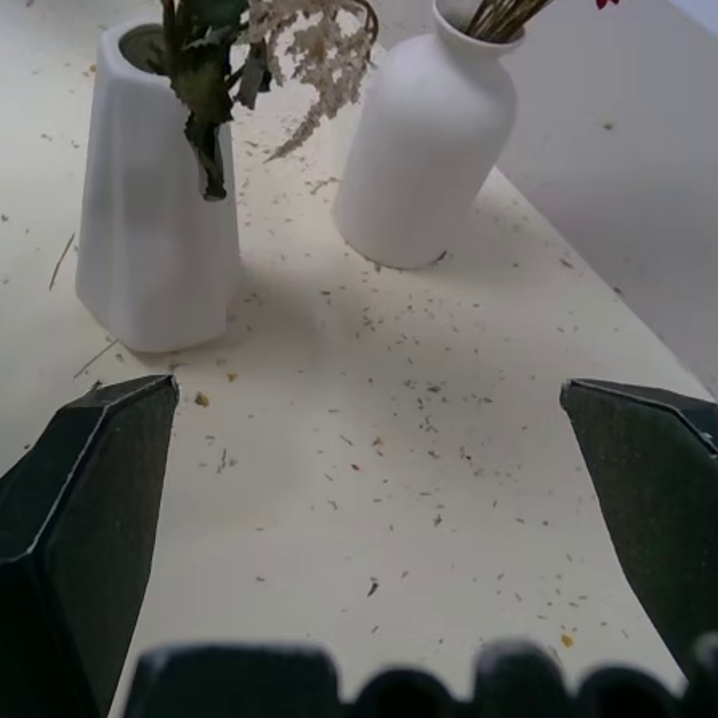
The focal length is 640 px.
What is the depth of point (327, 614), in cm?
26.5
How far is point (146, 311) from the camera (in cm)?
28.4
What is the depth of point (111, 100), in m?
0.212
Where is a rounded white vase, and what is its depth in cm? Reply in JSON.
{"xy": [438, 108], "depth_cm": 30.0}
